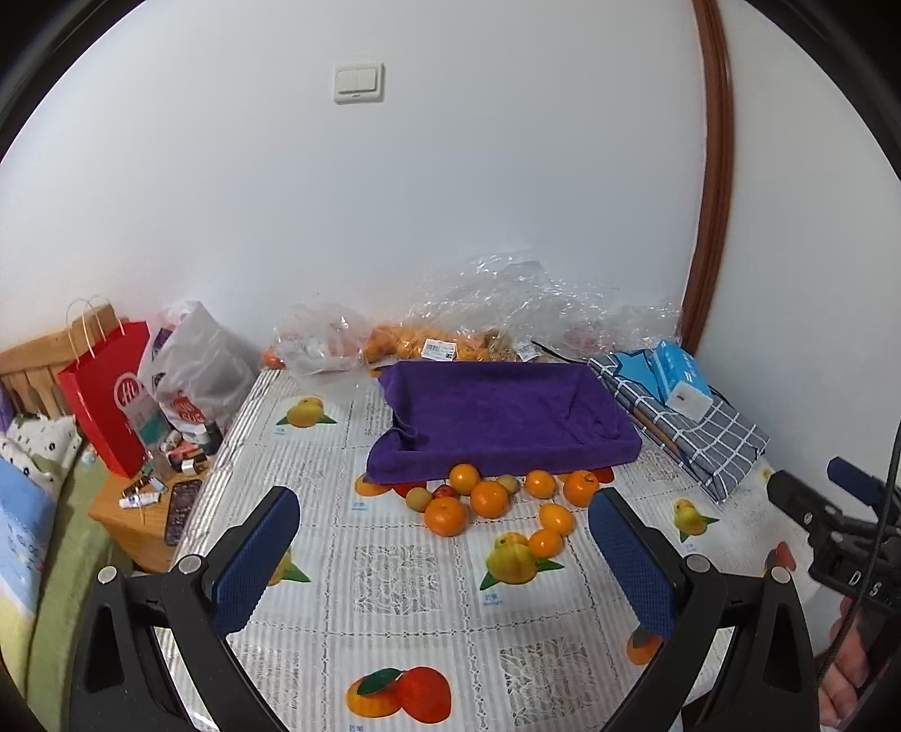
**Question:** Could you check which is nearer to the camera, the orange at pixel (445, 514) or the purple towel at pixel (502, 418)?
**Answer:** Weighing the orange at pixel (445, 514) against the purple towel at pixel (502, 418) for camera distance, the nearer is the orange.

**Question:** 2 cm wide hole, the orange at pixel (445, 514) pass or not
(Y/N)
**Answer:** N

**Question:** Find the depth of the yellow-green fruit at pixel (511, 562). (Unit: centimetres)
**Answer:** The distance from the camera to the yellow-green fruit at pixel (511, 562) is 30.4 cm.

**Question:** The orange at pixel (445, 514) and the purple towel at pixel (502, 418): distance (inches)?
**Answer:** In the real scene, the orange at pixel (445, 514) and the purple towel at pixel (502, 418) are separated by 8.1 in, point to point.

